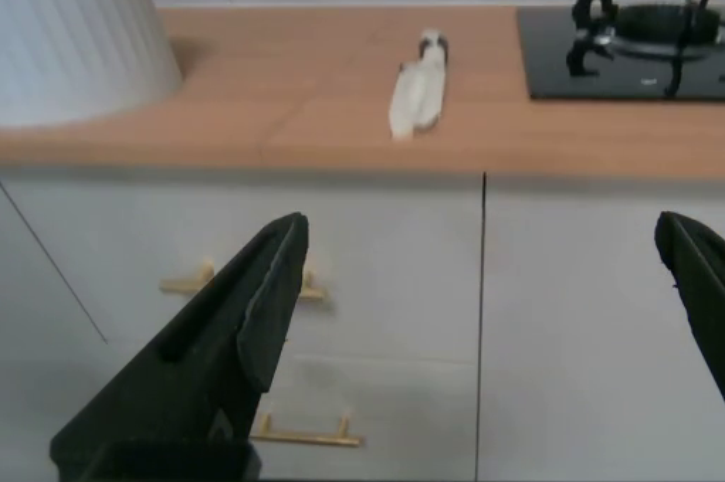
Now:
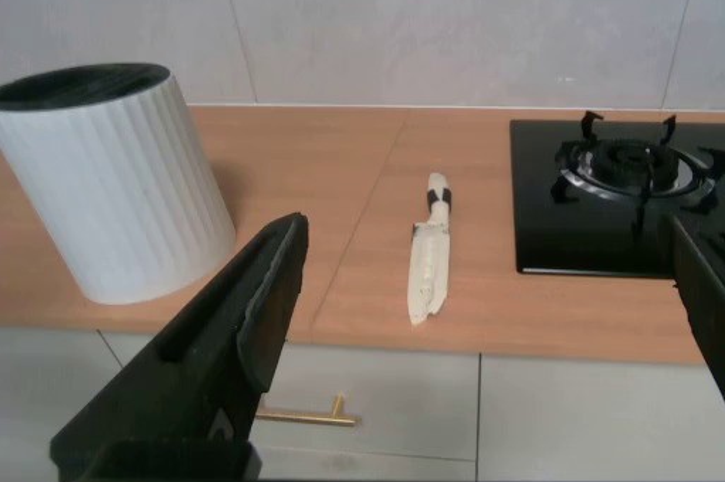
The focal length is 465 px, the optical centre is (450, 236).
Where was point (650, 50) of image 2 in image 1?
out of view
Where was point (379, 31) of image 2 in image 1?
out of view
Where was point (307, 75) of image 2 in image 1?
out of view
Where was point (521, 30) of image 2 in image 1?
out of view
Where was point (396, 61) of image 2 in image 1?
out of view
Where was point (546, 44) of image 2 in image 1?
out of view
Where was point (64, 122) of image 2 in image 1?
out of view
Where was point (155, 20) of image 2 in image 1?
out of view
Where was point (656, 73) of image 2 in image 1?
out of view
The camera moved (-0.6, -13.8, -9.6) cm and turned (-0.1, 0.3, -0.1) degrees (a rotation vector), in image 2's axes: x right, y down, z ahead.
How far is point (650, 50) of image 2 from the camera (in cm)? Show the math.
Match in image 1: out of view, so can't triangulate
Depth: about 76.8 cm
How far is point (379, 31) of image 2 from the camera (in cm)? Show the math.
Match in image 1: out of view, so can't triangulate
Depth: about 78.6 cm
